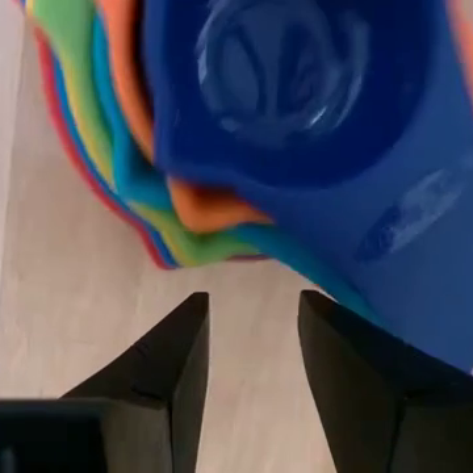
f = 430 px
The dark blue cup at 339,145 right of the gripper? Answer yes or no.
Yes
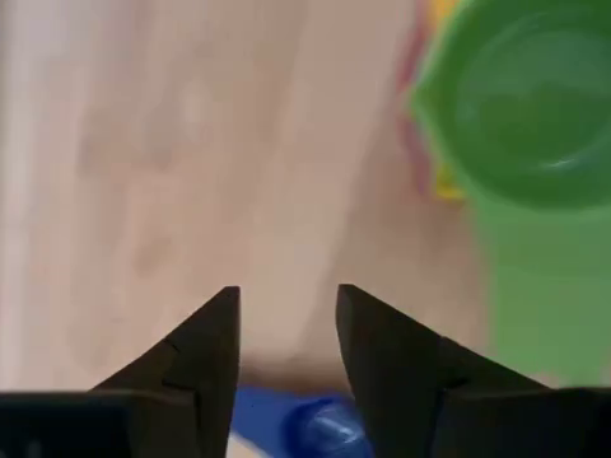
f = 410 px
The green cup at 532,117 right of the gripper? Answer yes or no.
Yes
